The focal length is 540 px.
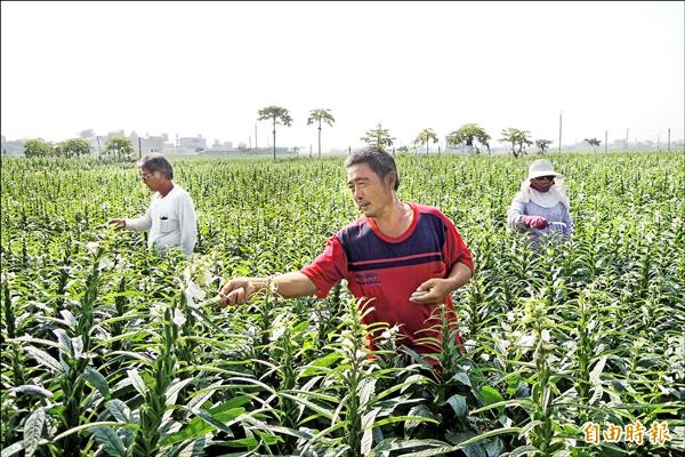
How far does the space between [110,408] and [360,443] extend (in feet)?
2.20

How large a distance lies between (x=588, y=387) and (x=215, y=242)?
5.21 m

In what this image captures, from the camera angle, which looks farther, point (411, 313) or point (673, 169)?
point (673, 169)

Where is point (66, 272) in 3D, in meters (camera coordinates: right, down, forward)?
(-1.47, 0.23, 2.89)

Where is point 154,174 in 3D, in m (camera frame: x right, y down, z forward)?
(-1.61, -0.46, 4.64)

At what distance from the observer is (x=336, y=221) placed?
709 cm

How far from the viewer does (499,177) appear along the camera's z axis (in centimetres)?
1427

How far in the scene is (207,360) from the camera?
2238mm

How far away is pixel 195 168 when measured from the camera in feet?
79.5

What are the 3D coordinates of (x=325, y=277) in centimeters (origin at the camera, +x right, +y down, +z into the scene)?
(-8, 22, 247)

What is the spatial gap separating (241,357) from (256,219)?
526 centimetres

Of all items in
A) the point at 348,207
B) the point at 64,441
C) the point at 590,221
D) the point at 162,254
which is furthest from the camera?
the point at 348,207

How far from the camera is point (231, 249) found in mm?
6207

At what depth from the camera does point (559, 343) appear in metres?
2.71

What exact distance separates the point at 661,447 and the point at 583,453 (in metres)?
0.43

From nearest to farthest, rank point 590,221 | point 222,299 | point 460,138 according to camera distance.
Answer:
point 222,299, point 590,221, point 460,138

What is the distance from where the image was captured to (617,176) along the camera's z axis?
44.5ft

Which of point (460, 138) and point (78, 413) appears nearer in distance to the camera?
point (78, 413)

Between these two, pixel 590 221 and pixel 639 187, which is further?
pixel 639 187

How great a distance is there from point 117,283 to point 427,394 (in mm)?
1725

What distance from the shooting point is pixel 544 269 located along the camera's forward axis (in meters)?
3.89

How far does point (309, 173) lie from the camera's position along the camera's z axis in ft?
66.5

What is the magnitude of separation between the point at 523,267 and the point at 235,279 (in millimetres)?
2626
